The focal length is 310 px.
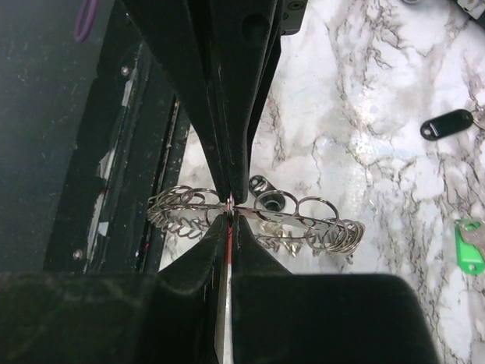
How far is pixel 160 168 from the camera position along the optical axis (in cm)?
36.6

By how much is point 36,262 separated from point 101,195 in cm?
11.6

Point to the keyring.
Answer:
(305, 219)

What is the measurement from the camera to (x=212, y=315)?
65 mm

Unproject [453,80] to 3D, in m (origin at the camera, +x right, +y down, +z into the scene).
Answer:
(0.218, -0.104, 0.310)

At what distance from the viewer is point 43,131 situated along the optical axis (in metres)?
0.41

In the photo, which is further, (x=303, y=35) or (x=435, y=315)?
(x=303, y=35)

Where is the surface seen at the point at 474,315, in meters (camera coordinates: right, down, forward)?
(0.204, 0.117, 0.263)

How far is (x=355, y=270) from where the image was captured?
0.29 metres

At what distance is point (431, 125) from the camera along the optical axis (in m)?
0.30

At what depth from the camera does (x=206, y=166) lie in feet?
1.15

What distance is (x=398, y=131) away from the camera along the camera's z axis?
31.2 cm

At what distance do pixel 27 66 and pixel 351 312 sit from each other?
558 mm

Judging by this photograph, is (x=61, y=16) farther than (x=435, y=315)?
Yes

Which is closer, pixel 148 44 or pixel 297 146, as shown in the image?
pixel 148 44

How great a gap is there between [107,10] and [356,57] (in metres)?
0.35

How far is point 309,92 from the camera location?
1.124 ft

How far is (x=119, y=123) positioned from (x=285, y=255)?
0.26 m
